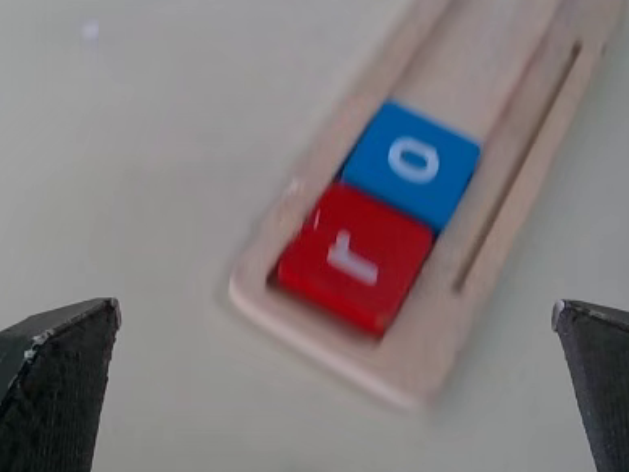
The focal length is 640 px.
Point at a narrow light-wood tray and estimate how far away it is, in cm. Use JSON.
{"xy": [497, 47], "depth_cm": 19.6}
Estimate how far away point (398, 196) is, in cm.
16.4
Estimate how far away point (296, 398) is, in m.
0.144
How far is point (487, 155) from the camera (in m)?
0.179
